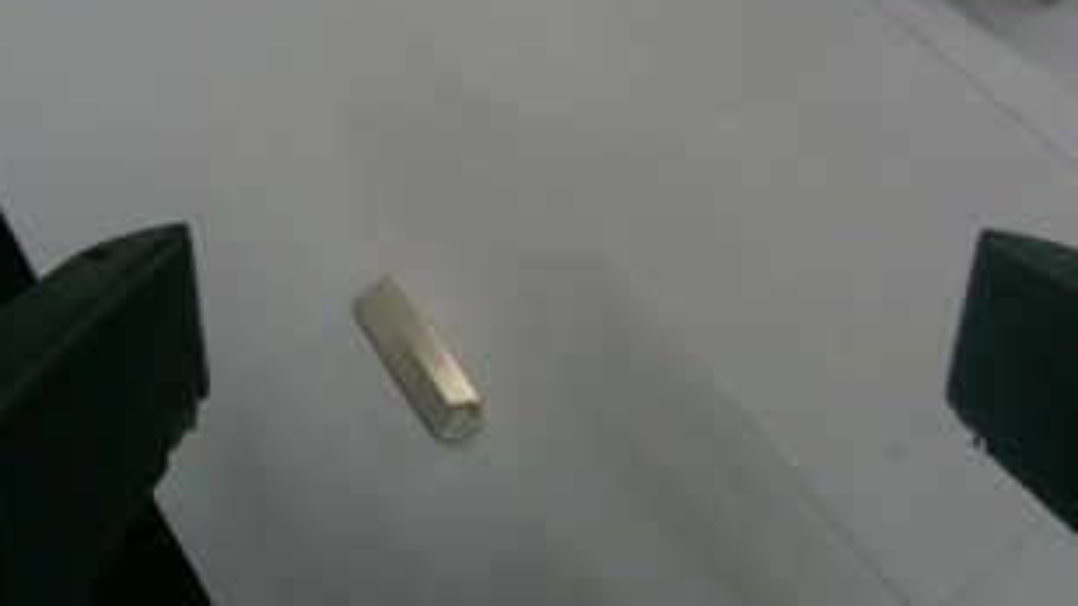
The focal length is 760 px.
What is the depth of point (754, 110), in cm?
17.9
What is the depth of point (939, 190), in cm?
16.8
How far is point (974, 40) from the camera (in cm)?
17.8
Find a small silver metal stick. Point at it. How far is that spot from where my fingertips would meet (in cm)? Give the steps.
Where the fingertips would meet: at (562, 257), depth ≈ 11.2 cm
Small silver metal stick: at (418, 359), depth ≈ 16.5 cm
Forward = object depth − fingertip depth = 16.5 − 11.2 = 5.3 cm
Right of the fingertips ≈ -2.7 cm
Down from the fingertips ≈ 2.5 cm
Straight-line distance = √(forward² + right² + down²) = √(5.3² + (-2.7)² + 2.5²) = 6.5 cm
